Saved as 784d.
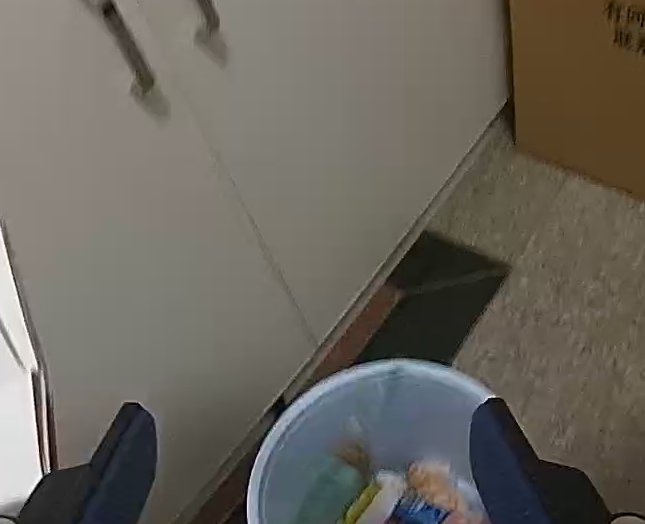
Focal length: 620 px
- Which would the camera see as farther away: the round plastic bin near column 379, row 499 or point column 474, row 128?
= point column 474, row 128
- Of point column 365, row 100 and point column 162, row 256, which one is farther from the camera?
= point column 365, row 100
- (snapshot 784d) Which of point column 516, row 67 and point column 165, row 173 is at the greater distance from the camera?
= point column 516, row 67
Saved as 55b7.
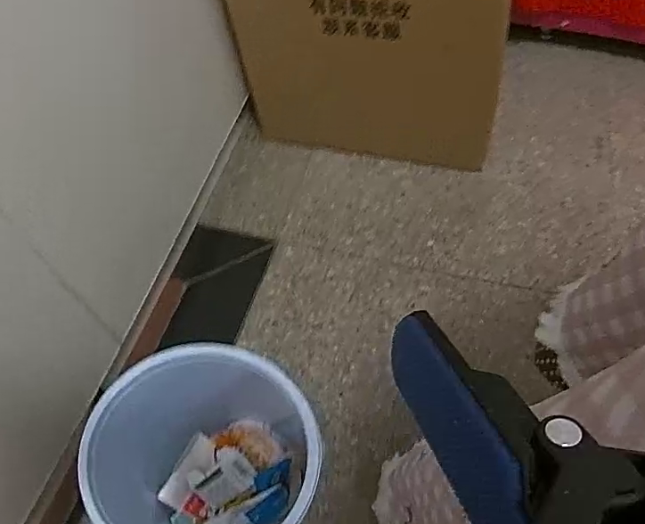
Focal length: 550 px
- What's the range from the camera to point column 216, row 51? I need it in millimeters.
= 851
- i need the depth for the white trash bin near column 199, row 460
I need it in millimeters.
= 692
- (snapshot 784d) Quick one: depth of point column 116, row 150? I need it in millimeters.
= 432
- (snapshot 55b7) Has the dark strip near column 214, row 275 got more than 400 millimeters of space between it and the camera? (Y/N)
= Y.
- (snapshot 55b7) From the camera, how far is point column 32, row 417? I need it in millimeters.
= 609
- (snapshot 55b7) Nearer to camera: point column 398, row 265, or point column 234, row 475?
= point column 234, row 475
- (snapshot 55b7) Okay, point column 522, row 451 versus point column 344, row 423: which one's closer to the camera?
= point column 522, row 451
